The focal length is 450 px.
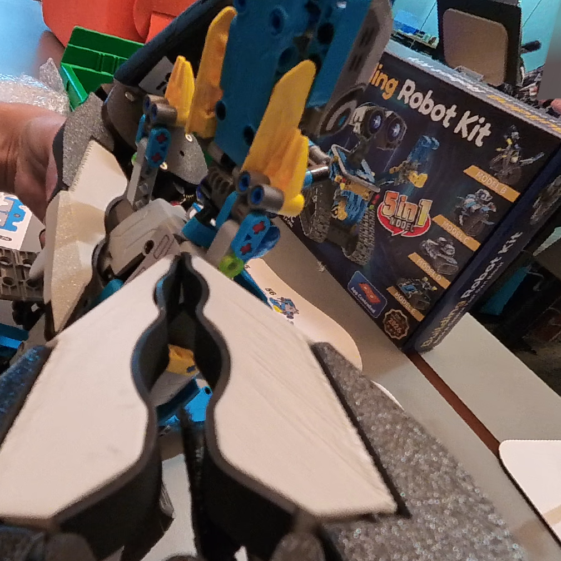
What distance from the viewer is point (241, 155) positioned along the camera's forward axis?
152 millimetres

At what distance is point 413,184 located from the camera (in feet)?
1.52

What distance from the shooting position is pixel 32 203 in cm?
28.1

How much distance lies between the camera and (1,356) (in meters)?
0.21

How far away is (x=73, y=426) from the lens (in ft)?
0.23

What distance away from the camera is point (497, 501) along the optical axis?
0.38 metres

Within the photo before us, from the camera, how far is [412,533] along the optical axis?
0.211ft

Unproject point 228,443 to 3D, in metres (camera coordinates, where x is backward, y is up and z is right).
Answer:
(-0.072, -0.027, -0.009)

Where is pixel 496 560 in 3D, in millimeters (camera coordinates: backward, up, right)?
(-63, -37, 27)

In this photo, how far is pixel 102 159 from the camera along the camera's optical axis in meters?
0.20

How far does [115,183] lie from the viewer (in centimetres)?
20.4

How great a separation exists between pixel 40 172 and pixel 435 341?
0.41 metres

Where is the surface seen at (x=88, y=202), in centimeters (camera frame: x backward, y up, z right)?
(-18.5, 3.4, -8.5)
